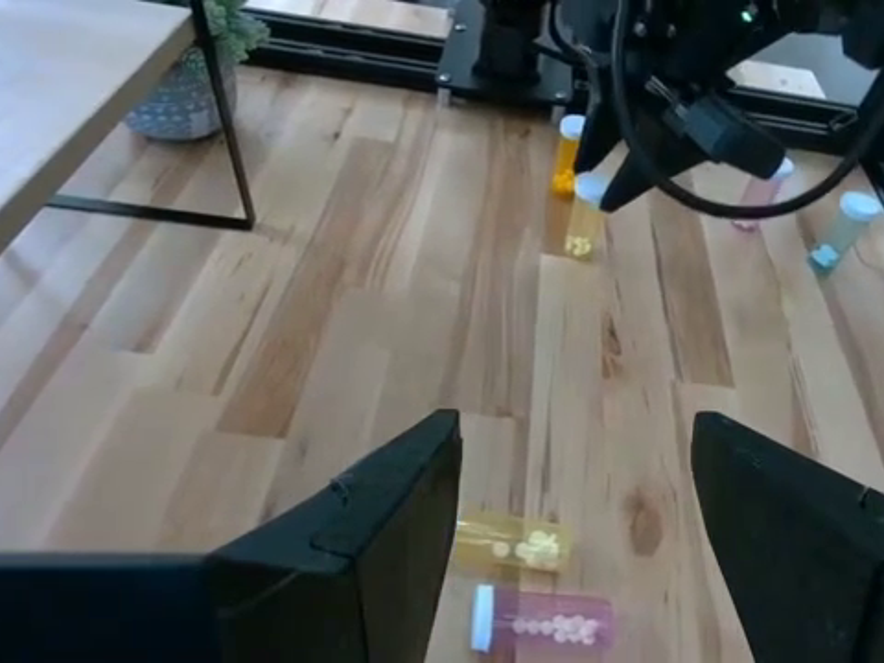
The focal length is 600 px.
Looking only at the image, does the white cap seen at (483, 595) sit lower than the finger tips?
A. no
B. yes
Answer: B. yes
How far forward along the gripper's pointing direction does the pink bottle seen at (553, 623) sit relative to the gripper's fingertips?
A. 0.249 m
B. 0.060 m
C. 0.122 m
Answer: C. 0.122 m
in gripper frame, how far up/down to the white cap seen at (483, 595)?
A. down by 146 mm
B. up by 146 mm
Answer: A. down by 146 mm
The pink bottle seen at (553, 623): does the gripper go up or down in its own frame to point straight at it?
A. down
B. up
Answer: A. down
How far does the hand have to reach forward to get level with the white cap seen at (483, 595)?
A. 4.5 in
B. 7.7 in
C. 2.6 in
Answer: A. 4.5 in
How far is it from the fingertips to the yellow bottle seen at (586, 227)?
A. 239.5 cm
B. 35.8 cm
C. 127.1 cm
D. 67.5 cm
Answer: B. 35.8 cm
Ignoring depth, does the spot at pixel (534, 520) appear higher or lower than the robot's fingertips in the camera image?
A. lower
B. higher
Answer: A. lower
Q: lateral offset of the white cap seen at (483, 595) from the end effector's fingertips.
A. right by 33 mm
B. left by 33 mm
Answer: B. left by 33 mm
